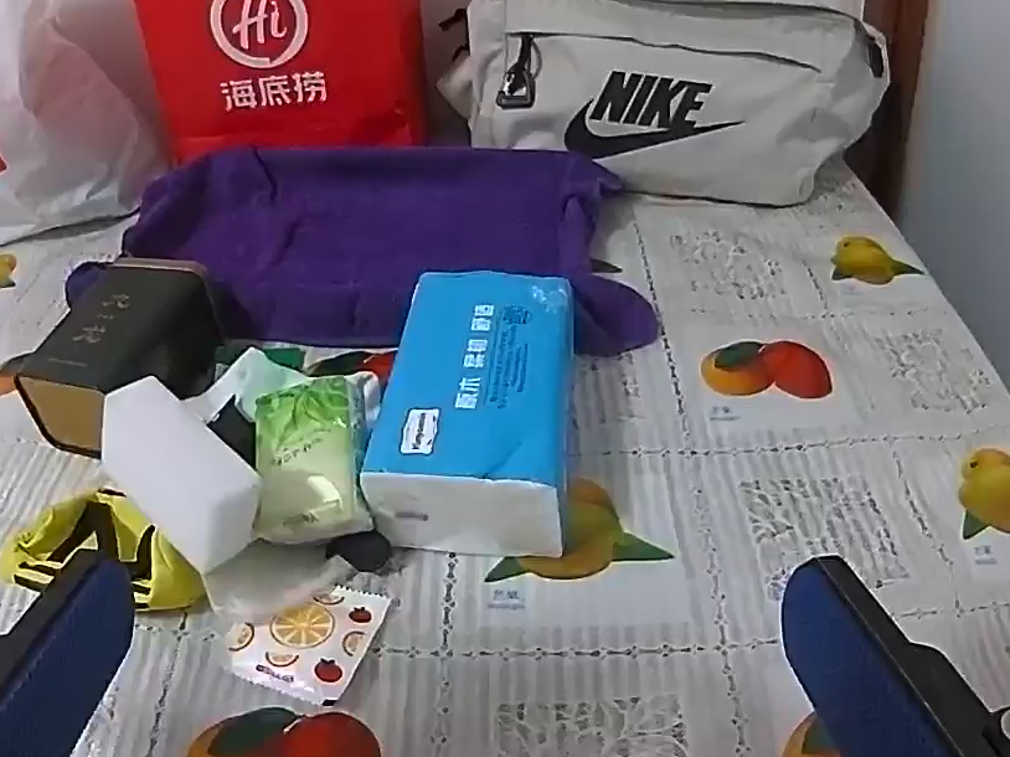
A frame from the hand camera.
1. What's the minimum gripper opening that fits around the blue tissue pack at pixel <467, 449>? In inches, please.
3.4in
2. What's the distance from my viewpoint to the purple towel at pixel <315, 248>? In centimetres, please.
57.1cm
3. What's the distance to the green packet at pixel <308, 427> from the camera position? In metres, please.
0.353m
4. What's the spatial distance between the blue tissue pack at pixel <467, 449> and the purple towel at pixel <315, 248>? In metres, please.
0.288m
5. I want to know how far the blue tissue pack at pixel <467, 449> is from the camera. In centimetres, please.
33.2cm
